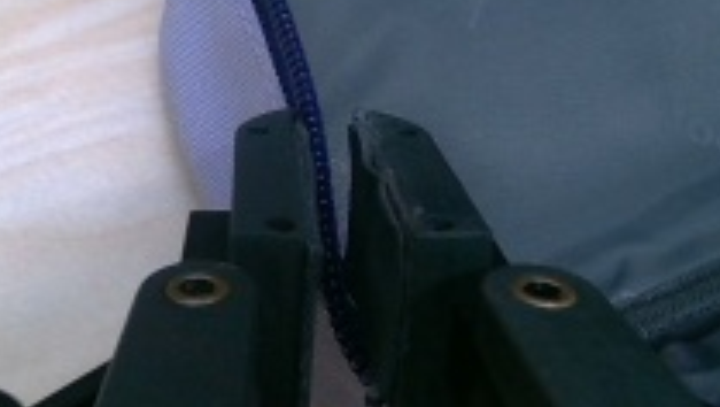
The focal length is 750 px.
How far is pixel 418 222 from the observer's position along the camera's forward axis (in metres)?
0.082

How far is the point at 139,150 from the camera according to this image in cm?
13.7

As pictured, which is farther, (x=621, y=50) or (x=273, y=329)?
(x=621, y=50)

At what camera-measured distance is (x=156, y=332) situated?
0.065m

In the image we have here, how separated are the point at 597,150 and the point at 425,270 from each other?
79 mm

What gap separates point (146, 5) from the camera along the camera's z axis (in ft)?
0.488

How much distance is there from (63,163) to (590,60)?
0.108 meters

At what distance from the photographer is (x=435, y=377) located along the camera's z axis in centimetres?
8.3

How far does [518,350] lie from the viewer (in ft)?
0.225

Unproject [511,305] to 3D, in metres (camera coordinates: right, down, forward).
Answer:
(0.014, 0.009, 0.074)

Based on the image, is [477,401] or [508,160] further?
[508,160]

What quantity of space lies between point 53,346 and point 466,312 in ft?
0.250

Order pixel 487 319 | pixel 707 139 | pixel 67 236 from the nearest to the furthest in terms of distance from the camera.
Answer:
1. pixel 487 319
2. pixel 67 236
3. pixel 707 139

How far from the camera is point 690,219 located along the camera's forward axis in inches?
5.51

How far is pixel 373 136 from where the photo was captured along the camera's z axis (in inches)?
3.91

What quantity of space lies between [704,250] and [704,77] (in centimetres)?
4.5

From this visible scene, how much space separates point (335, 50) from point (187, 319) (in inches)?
3.63

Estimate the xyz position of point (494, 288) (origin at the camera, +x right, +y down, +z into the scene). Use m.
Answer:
(0.013, 0.008, 0.076)

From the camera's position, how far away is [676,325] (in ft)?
0.411

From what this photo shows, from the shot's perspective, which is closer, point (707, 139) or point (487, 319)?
point (487, 319)

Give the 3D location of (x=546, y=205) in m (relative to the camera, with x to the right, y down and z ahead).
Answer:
(0.032, 0.000, 0.138)

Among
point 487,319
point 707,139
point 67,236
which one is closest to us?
point 487,319

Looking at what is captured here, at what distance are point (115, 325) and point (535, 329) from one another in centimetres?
7.9
